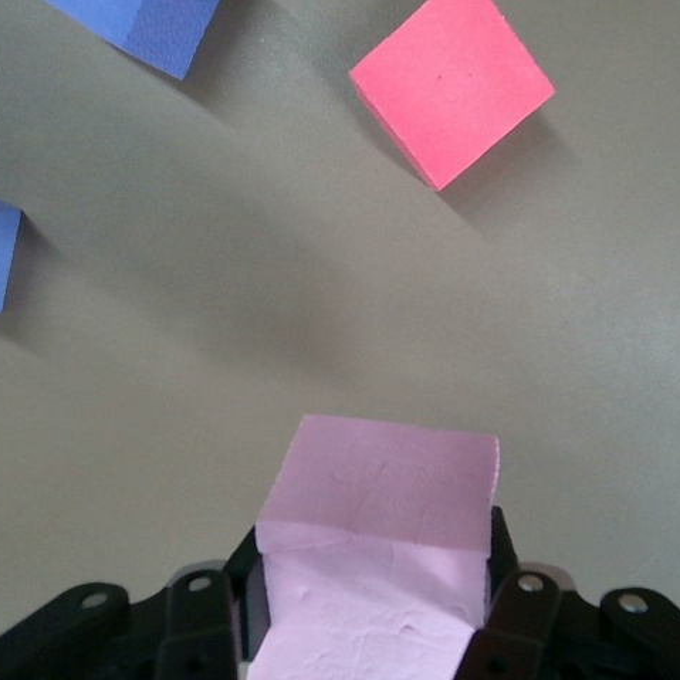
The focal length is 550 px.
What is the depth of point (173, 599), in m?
0.109
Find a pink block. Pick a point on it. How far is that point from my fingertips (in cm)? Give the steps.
Where the fingertips would meet: at (381, 553), depth: about 16.4 cm
Pink block: at (450, 83), depth: about 21.7 cm
Ahead = object depth - fingertip depth = 21.7 - 16.4 = 5.3 cm
Right of the fingertips: about 2.4 cm
Down from the fingertips: about -16.6 cm
Straight-line distance = sqrt(ahead^2 + right^2 + down^2) = sqrt(5.3^2 + 2.4^2 + (-16.6)^2) = 17.6 cm
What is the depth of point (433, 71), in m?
0.216
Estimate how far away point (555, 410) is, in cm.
32.4
